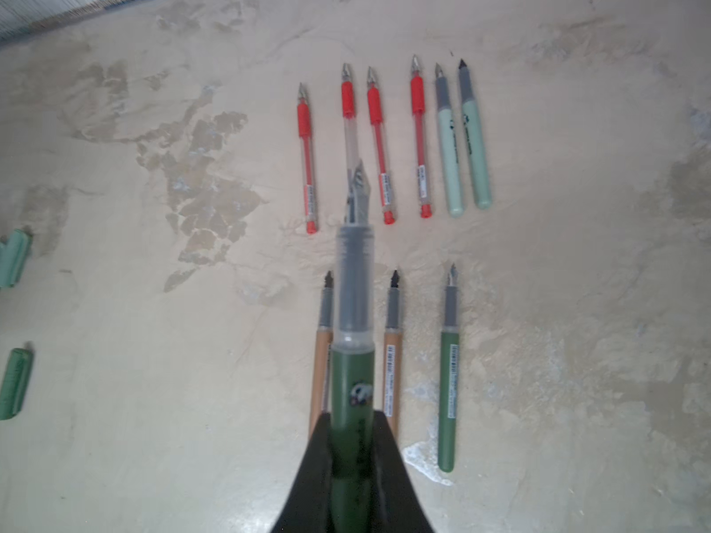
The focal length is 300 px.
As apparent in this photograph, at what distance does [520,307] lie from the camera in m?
0.208

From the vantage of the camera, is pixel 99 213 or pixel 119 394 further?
pixel 99 213

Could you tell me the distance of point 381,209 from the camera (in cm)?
24.2

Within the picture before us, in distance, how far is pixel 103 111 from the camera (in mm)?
337

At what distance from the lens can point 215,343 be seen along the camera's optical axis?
9.75 inches

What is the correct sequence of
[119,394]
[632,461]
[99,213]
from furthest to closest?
[99,213], [119,394], [632,461]

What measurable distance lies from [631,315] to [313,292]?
213 mm

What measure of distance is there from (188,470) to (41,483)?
0.145 m

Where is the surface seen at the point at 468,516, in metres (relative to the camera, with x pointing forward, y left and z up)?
(0.189, -0.070, -0.145)

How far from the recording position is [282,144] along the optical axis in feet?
0.903

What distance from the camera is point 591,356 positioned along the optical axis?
0.635ft

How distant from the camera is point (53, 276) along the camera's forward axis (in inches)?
11.81

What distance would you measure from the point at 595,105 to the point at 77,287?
47.5 cm

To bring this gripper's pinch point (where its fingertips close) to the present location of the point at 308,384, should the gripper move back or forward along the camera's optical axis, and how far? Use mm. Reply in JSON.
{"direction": "forward", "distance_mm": 131}

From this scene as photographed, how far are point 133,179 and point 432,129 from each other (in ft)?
0.979

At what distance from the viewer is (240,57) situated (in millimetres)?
309

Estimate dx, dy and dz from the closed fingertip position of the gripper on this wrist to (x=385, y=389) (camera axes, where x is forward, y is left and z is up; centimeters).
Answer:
(11.0, -2.2, -2.8)

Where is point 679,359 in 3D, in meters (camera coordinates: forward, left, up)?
(0.184, -0.194, -0.052)

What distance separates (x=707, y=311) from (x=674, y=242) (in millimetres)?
42

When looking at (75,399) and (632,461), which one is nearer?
(632,461)

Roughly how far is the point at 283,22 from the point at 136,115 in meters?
0.186

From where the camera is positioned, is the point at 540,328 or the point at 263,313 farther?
the point at 263,313

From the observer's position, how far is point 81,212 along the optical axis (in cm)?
31.1

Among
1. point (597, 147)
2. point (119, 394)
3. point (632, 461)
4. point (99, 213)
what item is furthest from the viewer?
point (99, 213)

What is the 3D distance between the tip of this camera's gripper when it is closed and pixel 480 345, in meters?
0.143

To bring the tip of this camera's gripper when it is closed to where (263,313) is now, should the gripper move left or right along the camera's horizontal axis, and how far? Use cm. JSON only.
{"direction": "left", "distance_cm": 7.3}

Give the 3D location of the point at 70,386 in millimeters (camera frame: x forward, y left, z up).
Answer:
(268, 258, -101)
